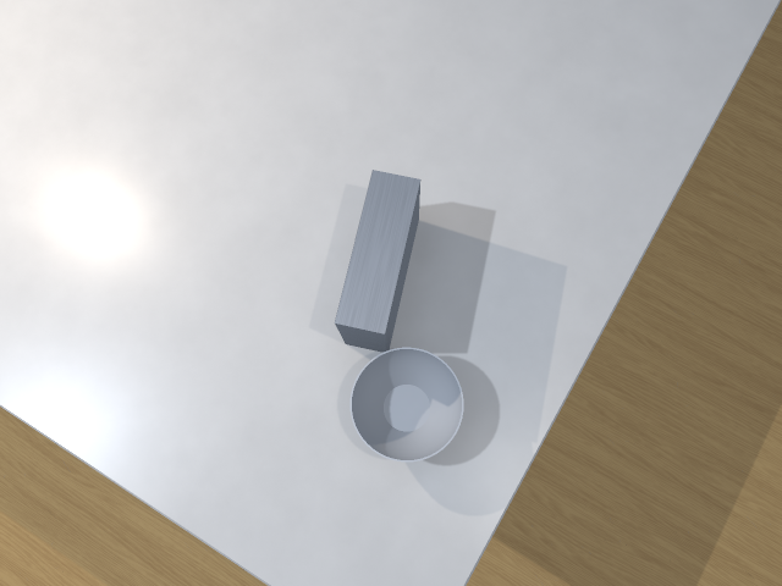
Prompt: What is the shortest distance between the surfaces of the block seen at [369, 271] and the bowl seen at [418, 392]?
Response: 0.5 centimeters.

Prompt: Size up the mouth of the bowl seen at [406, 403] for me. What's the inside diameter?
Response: 9.4 centimeters.

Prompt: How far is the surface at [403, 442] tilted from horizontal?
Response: 55°.

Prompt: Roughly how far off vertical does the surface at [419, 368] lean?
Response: 32°.

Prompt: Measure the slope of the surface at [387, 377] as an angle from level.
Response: 54°.

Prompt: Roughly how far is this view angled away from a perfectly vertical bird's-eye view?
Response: 14°.

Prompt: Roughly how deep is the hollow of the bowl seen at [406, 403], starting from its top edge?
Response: 4.5 centimeters.

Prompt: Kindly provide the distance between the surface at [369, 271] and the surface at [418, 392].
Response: 13.7 centimeters.

